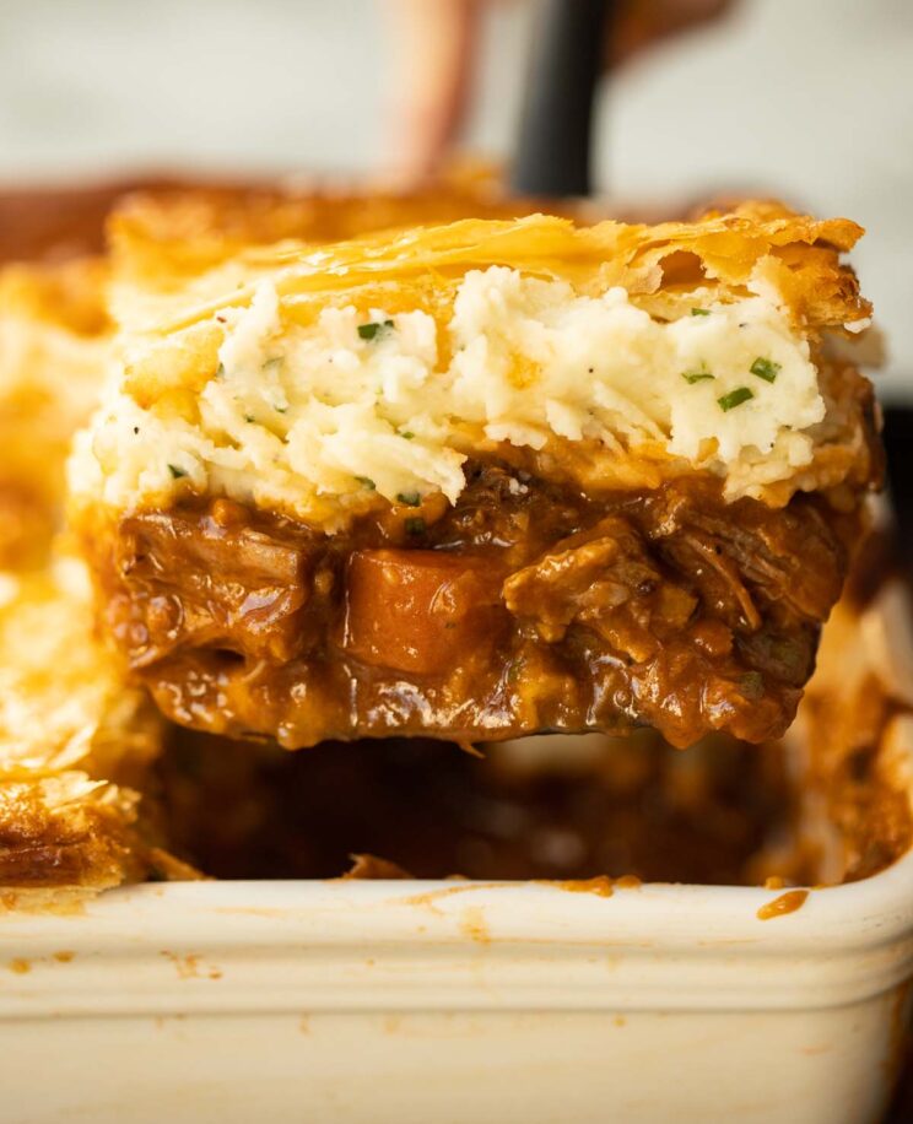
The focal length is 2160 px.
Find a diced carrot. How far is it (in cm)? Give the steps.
Position in the image: (420, 609)
Edge pixels: (346, 611), (498, 605)
Span in the image = √((498 - 346)² + (611 - 605)²) = 152 px
Physical span ≈ 1.9 cm
Depth = focal length · physical span / span in the image = 2160 · 1.9 / 152 = 27.0 cm
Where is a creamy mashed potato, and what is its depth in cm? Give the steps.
Position in the image: (474, 395)
Edge pixels: (87, 438), (811, 365)
Span in the image = √((811 - 87)² + (438 - 365)²) = 728 px
Physical span ≈ 9.2 cm
Depth = focal length · physical span / span in the image = 2160 · 9.2 / 728 = 27.3 cm
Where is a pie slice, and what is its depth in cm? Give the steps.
Position in the image: (482, 474)
Edge pixels: (77, 511), (875, 443)
Span in the image = √((875 - 77)² + (511 - 443)²) = 801 px
Physical span ≈ 10.3 cm
Depth = focal length · physical span / span in the image = 2160 · 10.3 / 801 = 27.8 cm
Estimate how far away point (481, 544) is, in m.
0.282
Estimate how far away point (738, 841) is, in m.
0.353
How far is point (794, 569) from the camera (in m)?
0.280
